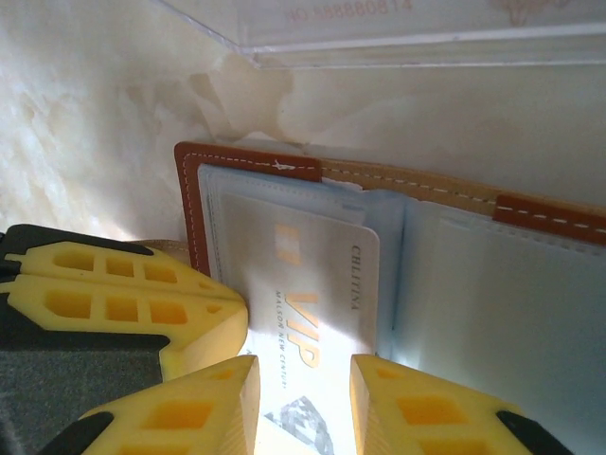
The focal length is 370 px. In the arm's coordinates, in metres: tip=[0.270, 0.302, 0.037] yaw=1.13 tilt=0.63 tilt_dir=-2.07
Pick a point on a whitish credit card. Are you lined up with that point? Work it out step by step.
Whitish credit card: at (316, 275)
Spot straight below the gripper: (330, 346)
Gap right in the image ≈ -0.004 m
Gap up in the image ≈ 0.021 m
Image right, in the arm's axes = (cos(yaw), sin(yaw)) = (cos(1.13), sin(1.13)) = (0.427, 0.904)
Image up, in the arm's axes = (-sin(yaw), cos(yaw)) = (-0.904, 0.427)
Move = gap right · image right + gap up · image up = -0.004 · (0.427, 0.904) + 0.021 · (-0.904, 0.427) = (-0.021, 0.005) m
Goal = tip + move = (0.270, 0.302) + (-0.021, 0.005) = (0.249, 0.307) m
Length of the move = √((-0.021)² + 0.005²) = 0.022 m
Lined up (within 0.02 m)? 0.022 ≥ 0.02, so no
